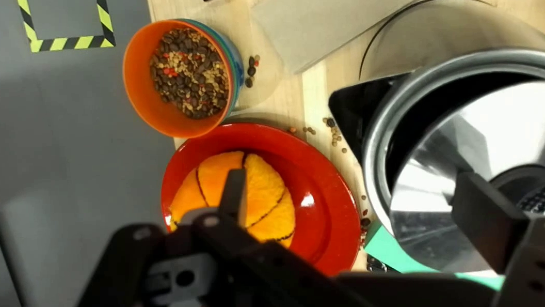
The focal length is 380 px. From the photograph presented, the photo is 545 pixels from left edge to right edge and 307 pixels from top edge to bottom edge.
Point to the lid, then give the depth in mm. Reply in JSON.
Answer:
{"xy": [514, 121], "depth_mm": 161}

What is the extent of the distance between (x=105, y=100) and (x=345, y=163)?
1508 millimetres

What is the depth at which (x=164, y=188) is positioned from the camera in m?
0.489

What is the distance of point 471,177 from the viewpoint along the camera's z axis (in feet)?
0.482

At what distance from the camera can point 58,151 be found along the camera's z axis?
6.117 ft

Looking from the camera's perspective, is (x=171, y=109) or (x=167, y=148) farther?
(x=167, y=148)

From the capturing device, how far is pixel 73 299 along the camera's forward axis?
2.248 metres

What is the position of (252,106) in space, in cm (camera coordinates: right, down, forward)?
(-2.3, -5.4, 43.9)

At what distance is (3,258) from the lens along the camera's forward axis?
2236mm

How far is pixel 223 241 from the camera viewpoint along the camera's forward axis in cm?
10.5

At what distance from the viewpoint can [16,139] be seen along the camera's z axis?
1.915 m

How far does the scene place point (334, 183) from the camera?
0.421m

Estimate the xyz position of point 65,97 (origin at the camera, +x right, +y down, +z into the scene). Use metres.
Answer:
(-0.934, -0.254, 1.732)

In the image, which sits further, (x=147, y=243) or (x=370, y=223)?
(x=370, y=223)

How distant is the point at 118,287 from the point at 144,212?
73.56 inches

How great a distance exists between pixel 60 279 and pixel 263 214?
2.286 meters

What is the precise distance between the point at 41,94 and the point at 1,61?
23.9 centimetres

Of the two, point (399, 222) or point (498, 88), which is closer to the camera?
point (498, 88)
